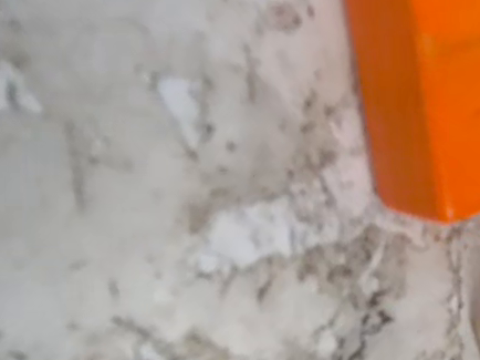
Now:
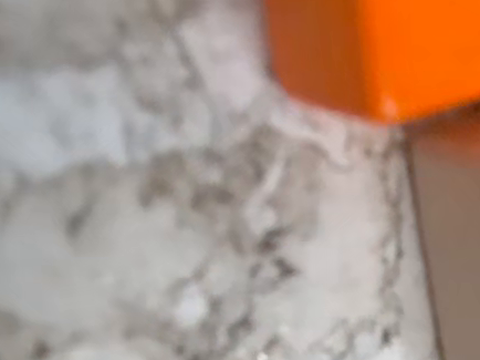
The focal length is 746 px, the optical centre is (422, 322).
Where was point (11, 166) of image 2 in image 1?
[229, 261]
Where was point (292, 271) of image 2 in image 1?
[389, 319]
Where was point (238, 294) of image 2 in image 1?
[355, 335]
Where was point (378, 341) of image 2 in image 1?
out of view
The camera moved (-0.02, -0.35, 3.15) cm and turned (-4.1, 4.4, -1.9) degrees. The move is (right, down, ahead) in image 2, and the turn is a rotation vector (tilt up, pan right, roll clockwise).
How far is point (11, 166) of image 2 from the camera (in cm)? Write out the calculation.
Same point in image 1: (229, 261)
Lens distortion: small, but non-square pixels can throw off triangulation
Estimated depth ~ 5.0 cm
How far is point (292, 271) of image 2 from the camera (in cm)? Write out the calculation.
Same point in image 1: (389, 319)
Lens distortion: small
Corrected for the turn = (389, 319) rotated by (4.1, -4.4, 1.9) degrees = (332, 263)
Disparity in x = 332 - 292 = 40 px
Pixels from centre = 332 - 422 = -90 px
Depth = (focal length * move right - pixels from centre * move ahead) / disparity = (746 * (-0.02) - (-90) * 3.15) / 40 = (-14.92 - (-283.5)) / 40 = 268.58 / 40 = 6.7 cm
